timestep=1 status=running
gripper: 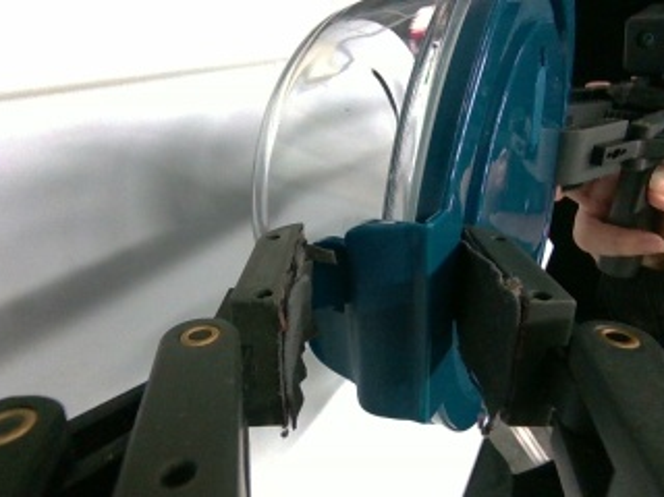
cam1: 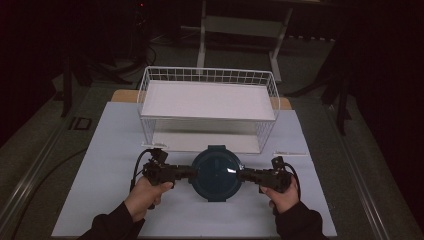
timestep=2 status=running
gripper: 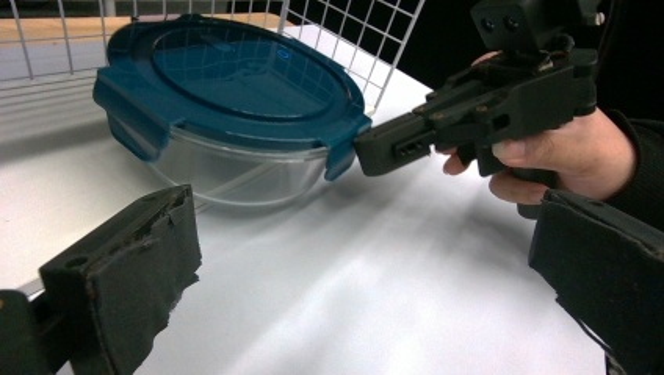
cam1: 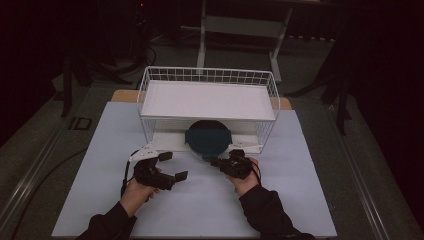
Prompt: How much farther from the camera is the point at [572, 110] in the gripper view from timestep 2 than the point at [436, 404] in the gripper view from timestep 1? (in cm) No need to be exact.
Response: 7 centimeters

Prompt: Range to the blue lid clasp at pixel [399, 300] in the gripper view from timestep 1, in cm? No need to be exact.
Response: 9 centimeters

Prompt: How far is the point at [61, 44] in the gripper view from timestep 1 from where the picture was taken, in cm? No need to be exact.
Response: 20 centimeters

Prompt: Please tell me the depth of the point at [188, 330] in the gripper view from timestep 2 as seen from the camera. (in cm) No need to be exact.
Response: 16 centimeters

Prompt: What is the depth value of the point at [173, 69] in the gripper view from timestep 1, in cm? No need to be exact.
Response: 24 centimeters

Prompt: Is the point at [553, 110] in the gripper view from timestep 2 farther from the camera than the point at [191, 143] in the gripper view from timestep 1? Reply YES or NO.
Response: NO

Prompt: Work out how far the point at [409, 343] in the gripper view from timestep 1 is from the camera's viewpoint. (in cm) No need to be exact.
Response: 9 centimeters

